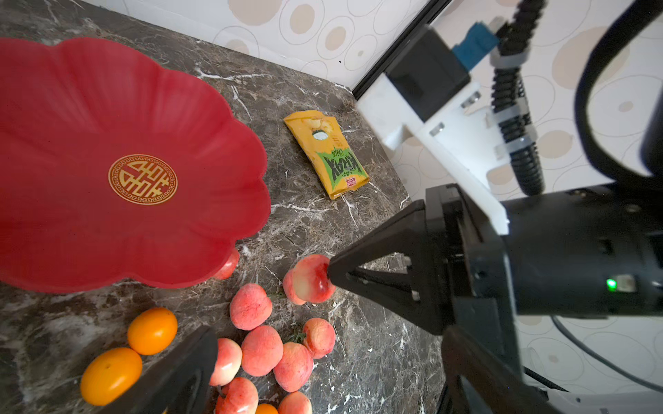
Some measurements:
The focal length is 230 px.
**Question:** Looking at this frame, should the TCP go left to align with the peach at pixel (249, 304)? Yes or no?
**Answer:** yes

**Question:** Looking at this frame, should the TCP go left to align with the red flower-shaped fruit bowl at pixel (134, 193)? Yes or no?
**Answer:** yes

**Question:** Along the gripper's forward direction, how far do the fingertips have left to the peach at pixel (249, 304) (meters)? Roughly is fine.
**Answer:** About 0.11 metres.

